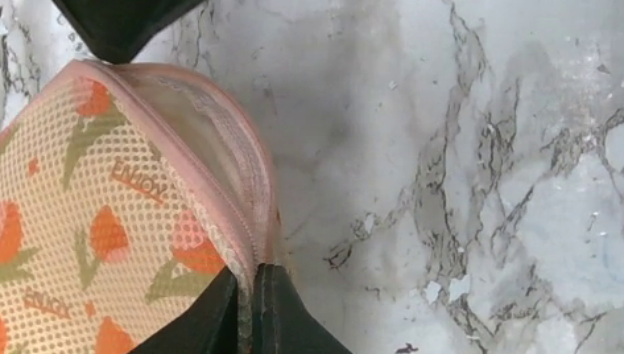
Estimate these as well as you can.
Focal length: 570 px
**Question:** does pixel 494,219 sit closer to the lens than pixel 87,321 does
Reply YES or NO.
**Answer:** NO

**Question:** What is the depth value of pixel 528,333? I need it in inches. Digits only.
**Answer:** 8.9

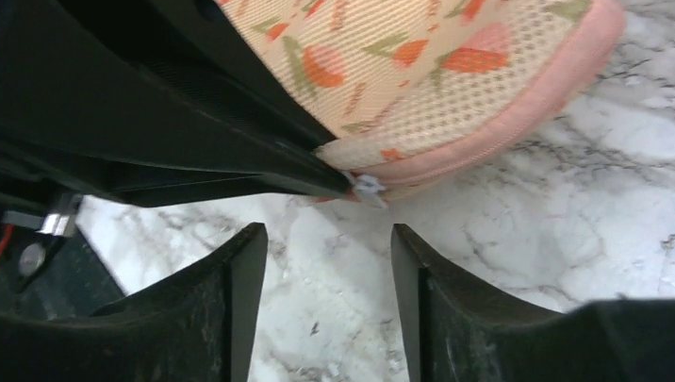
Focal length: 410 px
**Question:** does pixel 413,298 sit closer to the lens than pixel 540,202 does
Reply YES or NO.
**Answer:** YES

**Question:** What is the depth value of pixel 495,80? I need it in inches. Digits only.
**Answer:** 4.5

